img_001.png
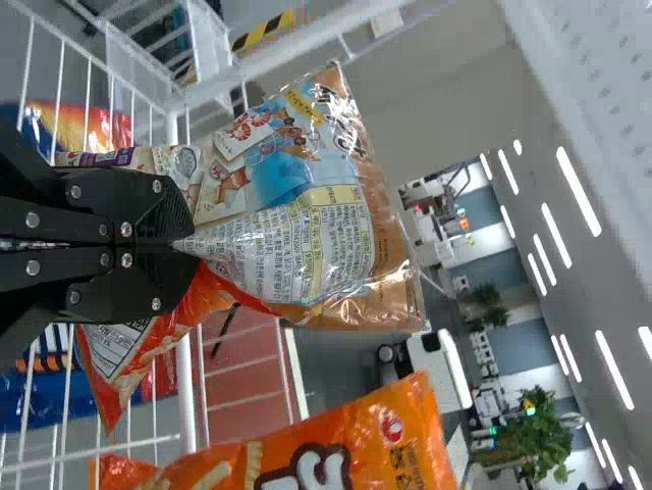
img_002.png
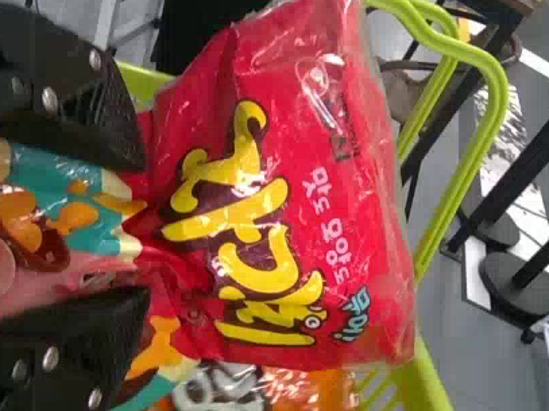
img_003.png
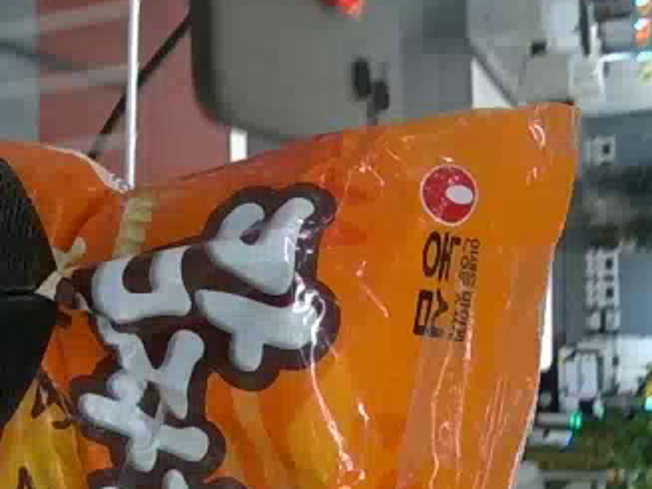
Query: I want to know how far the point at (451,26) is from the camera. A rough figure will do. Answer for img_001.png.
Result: About 145 centimeters
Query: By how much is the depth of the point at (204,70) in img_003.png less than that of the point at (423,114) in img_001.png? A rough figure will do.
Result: 71 centimeters
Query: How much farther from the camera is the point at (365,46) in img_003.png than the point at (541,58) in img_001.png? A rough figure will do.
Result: 107 centimeters
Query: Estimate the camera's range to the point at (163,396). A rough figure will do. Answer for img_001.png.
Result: About 34 centimeters
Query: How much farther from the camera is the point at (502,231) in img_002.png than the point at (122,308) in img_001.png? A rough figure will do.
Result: 197 centimeters
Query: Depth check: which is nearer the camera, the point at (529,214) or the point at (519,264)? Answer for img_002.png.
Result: The point at (519,264)
